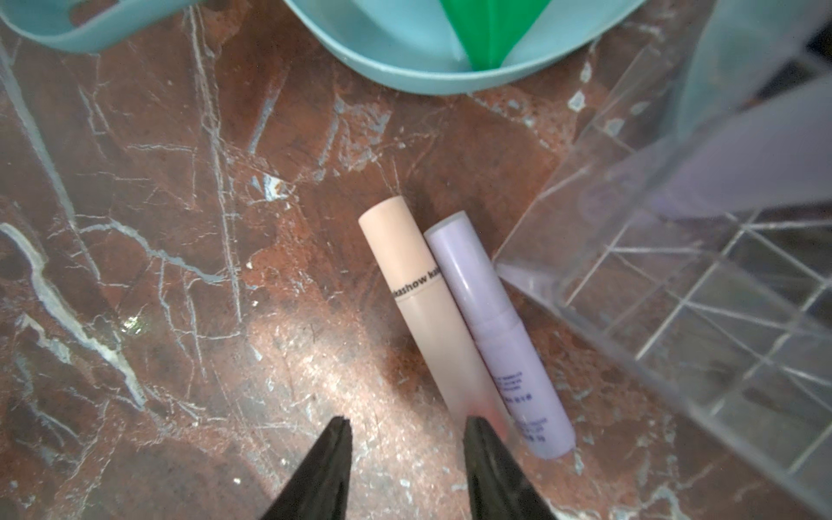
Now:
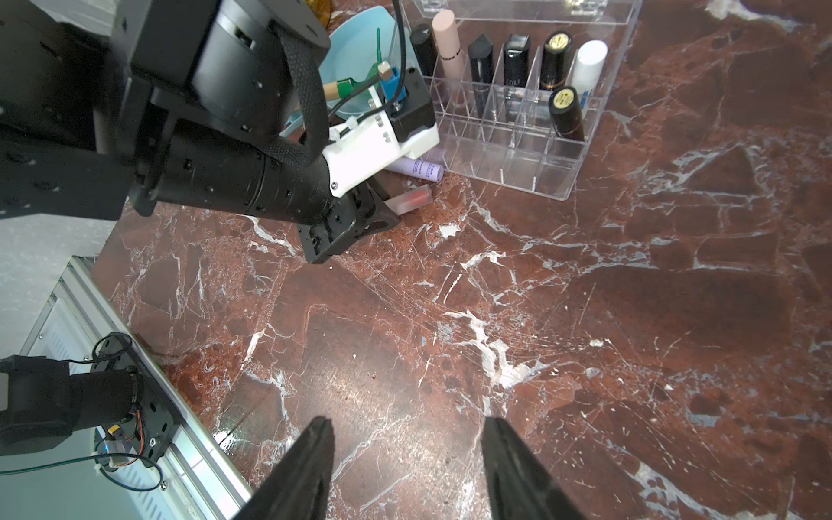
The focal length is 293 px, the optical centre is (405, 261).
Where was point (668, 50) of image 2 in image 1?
out of view
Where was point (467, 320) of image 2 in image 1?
out of view
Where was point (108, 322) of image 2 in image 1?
out of view
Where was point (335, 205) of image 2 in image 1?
out of view
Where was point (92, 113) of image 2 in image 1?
out of view
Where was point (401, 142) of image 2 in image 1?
out of view
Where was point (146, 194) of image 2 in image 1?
out of view
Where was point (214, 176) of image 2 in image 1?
out of view
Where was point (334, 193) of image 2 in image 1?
out of view
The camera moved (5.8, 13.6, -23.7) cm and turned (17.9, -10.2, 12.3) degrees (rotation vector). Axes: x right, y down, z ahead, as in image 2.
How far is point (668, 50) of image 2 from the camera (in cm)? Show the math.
Match in image 1: out of view, so can't triangulate
Depth ≈ 26.2 cm
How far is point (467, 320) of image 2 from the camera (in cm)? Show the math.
Match in image 1: out of view, so can't triangulate
Depth ≈ 27.9 cm
